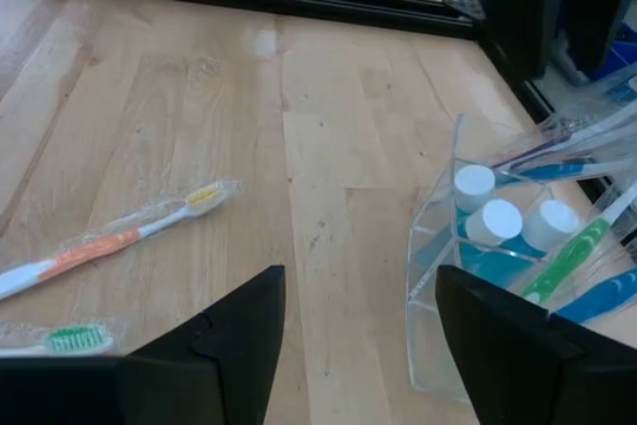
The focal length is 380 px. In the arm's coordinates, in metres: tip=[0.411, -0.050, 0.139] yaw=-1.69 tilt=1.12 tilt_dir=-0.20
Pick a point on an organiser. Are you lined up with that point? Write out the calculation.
Organiser: pixel (499, 253)
Going straight down, the gripper lands at: (302, 418)
Error right in the picture ≈ 0.101 m
Error up in the picture ≈ 0.071 m
Picture right, in the arm's axes = (cos(yaw), sin(yaw)) = (cos(-1.69), sin(-1.69)) = (-0.119, -0.993)
Picture up, in the arm's axes = (-sin(yaw), cos(yaw)) = (0.993, -0.119)
Move = error right · picture right + error up · picture up = 0.101 · (-0.119, -0.993) + 0.071 · (0.993, -0.119) = (0.058, -0.109) m
Target = tip + move = (0.411, -0.050) + (0.058, -0.109) = (0.469, -0.159) m
Distance to move = √(0.058² + (-0.109)²) = 0.123 m
Lined up (within 0.02 m)? 0.123 ≥ 0.02, so no
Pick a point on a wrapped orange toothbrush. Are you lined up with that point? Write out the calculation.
Wrapped orange toothbrush: pixel (92, 253)
Going straight down, the gripper lands at: (302, 418)
Error right in the picture ≈ -0.138 m
Error up in the picture ≈ 0.085 m
Picture right, in the arm's axes = (cos(yaw), sin(yaw)) = (cos(-1.69), sin(-1.69)) = (-0.119, -0.993)
Picture up, in the arm's axes = (-sin(yaw), cos(yaw)) = (0.993, -0.119)
Move = error right · picture right + error up · picture up = -0.138 · (-0.119, -0.993) + 0.085 · (0.993, -0.119) = (0.101, 0.127) m
Target = tip + move = (0.411, -0.050) + (0.101, 0.127) = (0.512, 0.077) m
Distance to move = √(0.101² + 0.127²) = 0.162 m
Lined up (within 0.02 m)? 0.162 ≥ 0.02, so no
